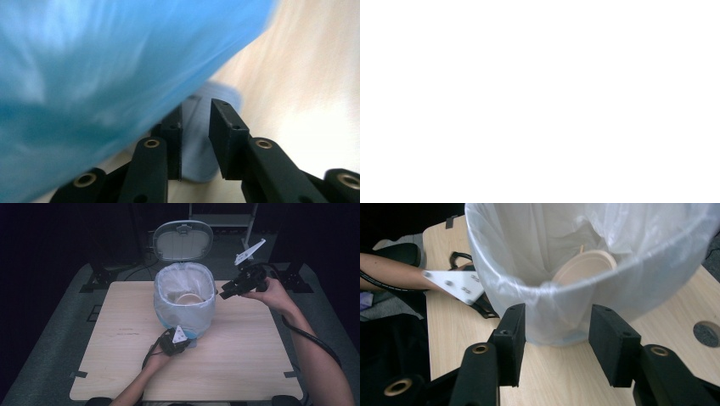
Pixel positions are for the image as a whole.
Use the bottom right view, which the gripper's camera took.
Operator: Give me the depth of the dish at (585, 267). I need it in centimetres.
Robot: 33.0
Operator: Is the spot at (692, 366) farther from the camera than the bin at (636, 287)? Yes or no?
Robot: yes
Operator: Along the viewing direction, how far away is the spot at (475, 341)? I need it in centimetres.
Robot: 37.9
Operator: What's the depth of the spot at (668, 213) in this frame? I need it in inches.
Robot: 7.1
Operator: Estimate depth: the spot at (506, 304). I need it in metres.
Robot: 0.149
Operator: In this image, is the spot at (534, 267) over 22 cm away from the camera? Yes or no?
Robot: yes
